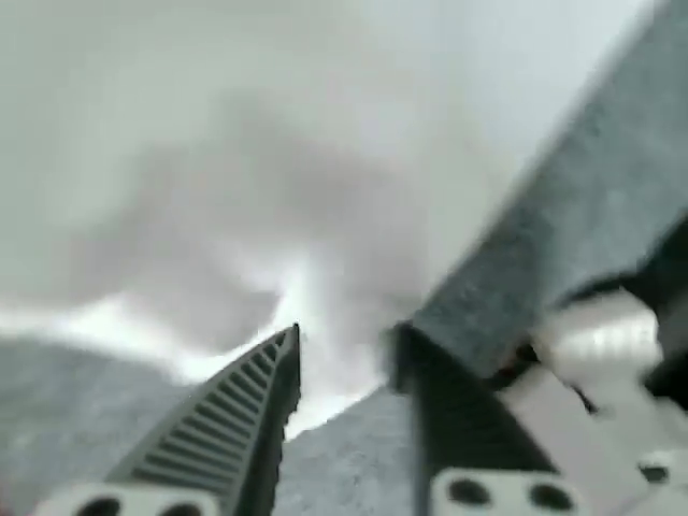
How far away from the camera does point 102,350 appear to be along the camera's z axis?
5.18 inches

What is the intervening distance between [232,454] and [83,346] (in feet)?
0.217

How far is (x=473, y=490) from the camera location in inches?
2.90

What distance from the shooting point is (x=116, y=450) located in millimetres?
166

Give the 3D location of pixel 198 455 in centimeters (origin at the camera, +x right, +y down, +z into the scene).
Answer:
(-2.3, 3.4, 8.4)

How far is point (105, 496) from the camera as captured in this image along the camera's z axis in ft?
0.233

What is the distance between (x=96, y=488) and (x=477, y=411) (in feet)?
0.220

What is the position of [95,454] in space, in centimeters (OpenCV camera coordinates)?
(-7.9, 6.7, 16.3)

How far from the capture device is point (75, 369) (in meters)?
0.132

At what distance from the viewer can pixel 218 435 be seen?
3.47 inches

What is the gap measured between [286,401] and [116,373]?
58 mm

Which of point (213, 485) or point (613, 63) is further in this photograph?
point (613, 63)

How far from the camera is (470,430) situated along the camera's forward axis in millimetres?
89

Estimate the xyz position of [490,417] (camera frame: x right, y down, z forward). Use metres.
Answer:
(0.030, 0.031, 0.093)

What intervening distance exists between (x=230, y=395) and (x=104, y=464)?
0.100 metres

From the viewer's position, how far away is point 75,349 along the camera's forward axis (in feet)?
0.419

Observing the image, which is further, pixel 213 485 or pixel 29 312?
pixel 29 312

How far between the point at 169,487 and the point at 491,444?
0.054m

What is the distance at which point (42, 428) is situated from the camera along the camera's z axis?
14.5cm

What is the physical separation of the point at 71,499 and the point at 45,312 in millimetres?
62
